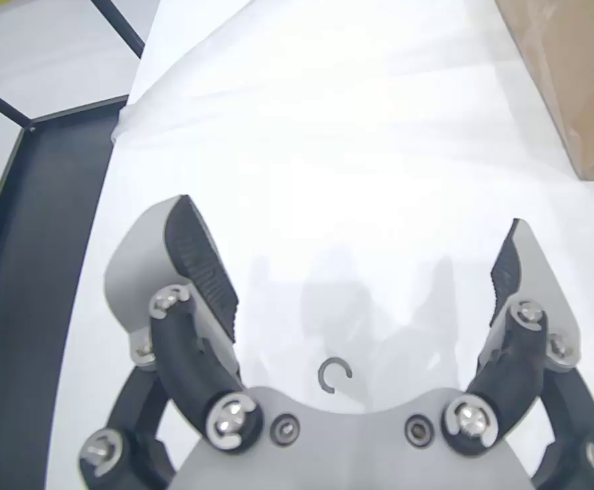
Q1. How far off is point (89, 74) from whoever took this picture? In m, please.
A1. Maybe 1.372 metres.

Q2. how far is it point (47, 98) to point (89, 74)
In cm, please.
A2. approx 19.1 centimetres

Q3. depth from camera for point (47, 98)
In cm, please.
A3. Roughly 137.7 centimetres from the viewpoint.

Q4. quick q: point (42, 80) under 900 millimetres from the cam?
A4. No.

